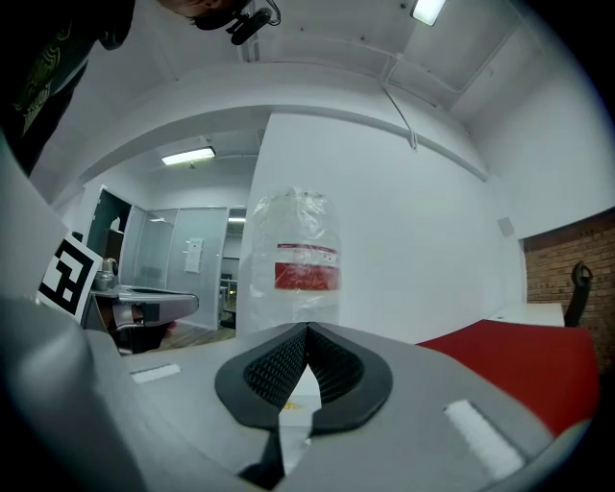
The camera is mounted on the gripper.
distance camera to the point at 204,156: 184.9cm
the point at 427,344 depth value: 51.6cm
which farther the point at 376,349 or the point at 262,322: the point at 262,322
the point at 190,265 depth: 231.5cm
